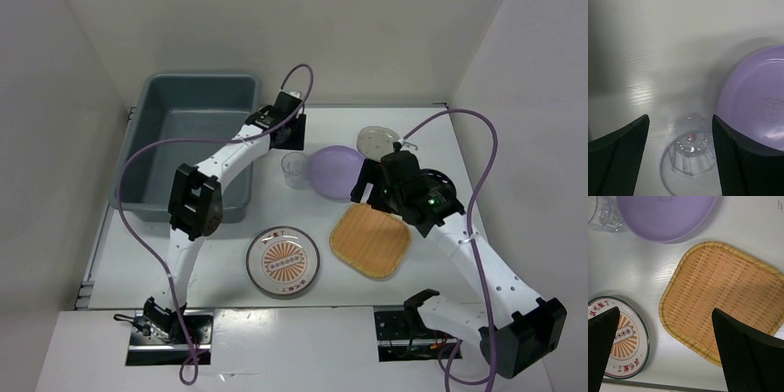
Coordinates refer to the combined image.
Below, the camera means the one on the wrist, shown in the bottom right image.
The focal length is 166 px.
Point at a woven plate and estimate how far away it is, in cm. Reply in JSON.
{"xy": [727, 295], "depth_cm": 29.7}
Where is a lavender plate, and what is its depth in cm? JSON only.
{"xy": [666, 211], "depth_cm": 31.8}
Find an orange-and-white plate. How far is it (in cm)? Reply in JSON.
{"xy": [617, 341], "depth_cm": 39.1}
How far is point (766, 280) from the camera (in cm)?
26.5
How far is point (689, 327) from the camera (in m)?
0.322
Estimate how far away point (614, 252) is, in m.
0.371
